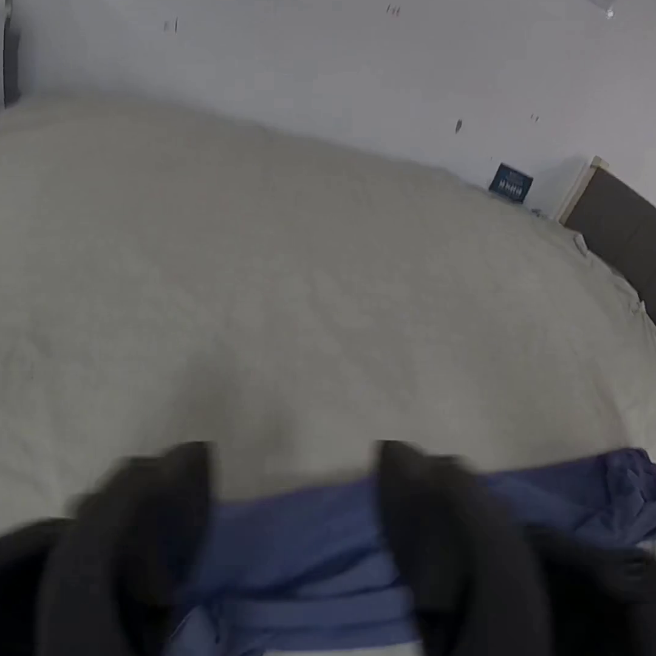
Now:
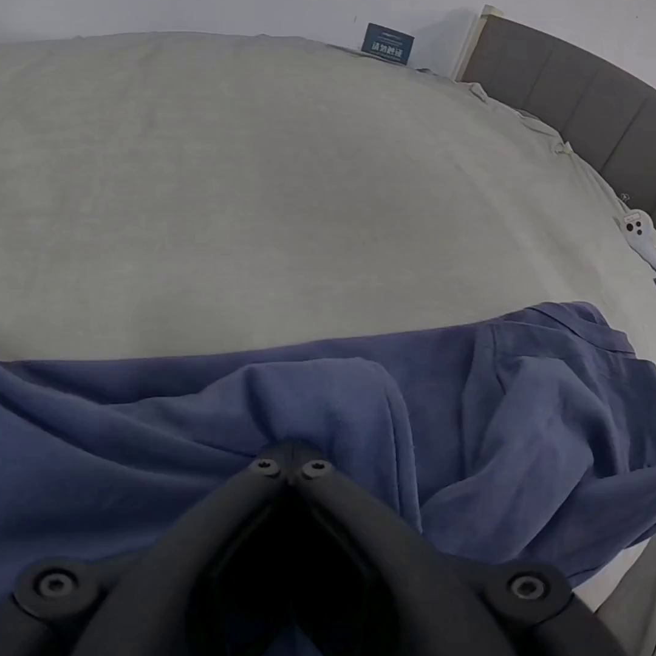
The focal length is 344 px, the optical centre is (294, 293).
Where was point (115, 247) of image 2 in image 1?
[450, 417]
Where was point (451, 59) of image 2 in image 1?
[559, 200]
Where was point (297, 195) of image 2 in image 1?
[511, 385]
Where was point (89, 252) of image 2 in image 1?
[440, 420]
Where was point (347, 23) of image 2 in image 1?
[482, 160]
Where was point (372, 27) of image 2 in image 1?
[502, 168]
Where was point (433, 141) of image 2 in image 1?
[561, 326]
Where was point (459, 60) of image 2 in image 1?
[566, 202]
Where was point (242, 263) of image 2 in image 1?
[500, 431]
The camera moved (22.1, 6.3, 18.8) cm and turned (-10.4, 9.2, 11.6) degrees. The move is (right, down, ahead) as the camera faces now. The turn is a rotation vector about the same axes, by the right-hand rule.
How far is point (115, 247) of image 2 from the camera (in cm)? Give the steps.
Match in image 1: (450, 417)
Lens distortion: too large to triangulate
Depth by eye ≈ 17.0 cm
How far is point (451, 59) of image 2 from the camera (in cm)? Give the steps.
Match in image 1: (559, 200)
Lens distortion: too large to triangulate
Depth by eye ≈ 98.8 cm
